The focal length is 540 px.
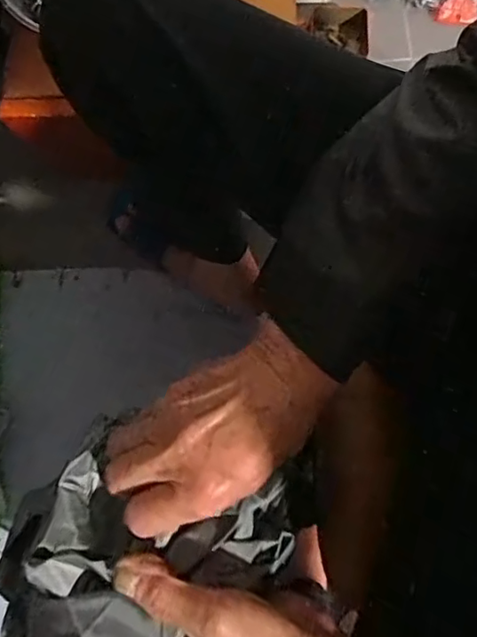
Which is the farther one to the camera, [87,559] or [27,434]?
[27,434]

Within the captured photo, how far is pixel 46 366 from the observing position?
0.86m

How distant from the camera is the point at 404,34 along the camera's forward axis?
87.3cm

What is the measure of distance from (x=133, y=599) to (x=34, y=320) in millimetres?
566

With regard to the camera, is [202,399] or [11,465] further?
[11,465]

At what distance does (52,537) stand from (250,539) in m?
0.13

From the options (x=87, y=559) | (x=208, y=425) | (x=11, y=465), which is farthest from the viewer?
(x=11, y=465)

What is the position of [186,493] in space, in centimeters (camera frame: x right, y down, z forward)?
(-3.1, 9.0, 34.1)

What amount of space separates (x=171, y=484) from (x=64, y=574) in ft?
0.35

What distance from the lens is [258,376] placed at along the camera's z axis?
363mm

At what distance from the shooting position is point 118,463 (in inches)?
14.57

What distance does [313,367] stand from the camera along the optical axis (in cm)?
36.4

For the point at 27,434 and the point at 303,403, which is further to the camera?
the point at 27,434

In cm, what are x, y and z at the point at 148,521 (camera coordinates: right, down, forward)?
(-5.3, 10.7, 35.1)

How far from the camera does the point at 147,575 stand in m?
0.38

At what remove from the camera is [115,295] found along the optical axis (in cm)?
88.3

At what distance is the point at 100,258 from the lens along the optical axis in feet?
2.86

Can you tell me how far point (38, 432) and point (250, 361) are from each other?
561mm

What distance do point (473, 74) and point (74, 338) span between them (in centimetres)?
71.2

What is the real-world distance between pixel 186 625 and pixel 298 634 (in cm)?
6.5

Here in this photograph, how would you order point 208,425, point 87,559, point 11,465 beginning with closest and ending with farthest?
point 208,425 → point 87,559 → point 11,465

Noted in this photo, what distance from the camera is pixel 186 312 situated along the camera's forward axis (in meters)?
0.89

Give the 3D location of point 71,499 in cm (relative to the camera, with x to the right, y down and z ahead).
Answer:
(-11.2, 11.0, 39.9)
